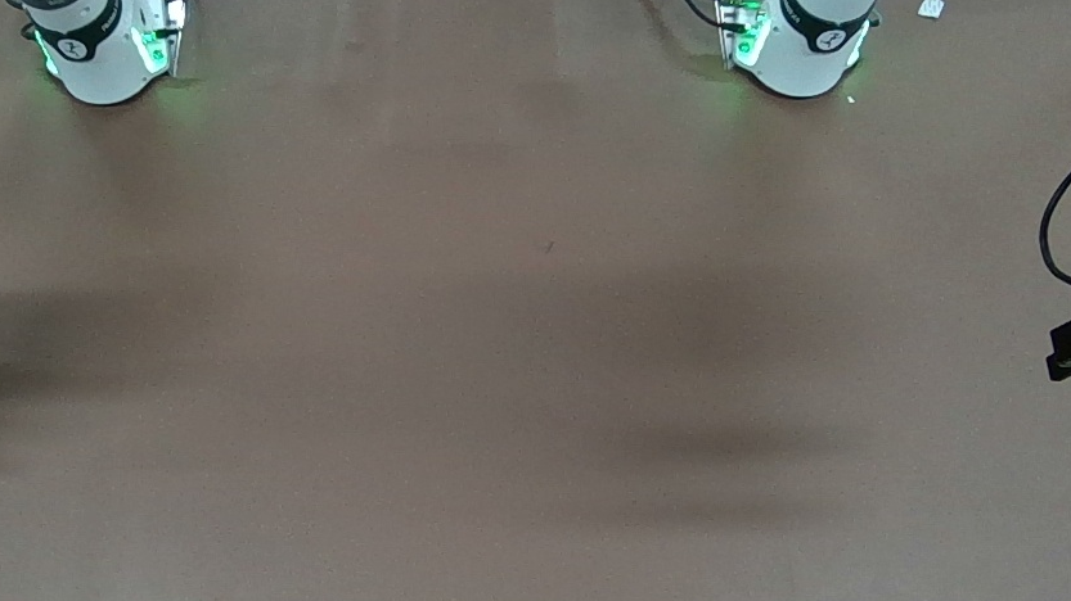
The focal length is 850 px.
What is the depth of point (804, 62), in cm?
121.3
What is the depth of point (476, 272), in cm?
118.2
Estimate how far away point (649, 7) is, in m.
1.339
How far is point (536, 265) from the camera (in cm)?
118.7
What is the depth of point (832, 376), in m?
1.121
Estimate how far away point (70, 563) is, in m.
1.056
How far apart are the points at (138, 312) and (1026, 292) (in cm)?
121.9
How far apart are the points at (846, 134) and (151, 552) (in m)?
1.132
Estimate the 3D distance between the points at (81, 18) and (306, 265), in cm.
44.5
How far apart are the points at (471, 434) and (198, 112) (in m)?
0.653
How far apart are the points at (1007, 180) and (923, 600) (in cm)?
62.8
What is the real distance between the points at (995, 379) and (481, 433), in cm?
68.4
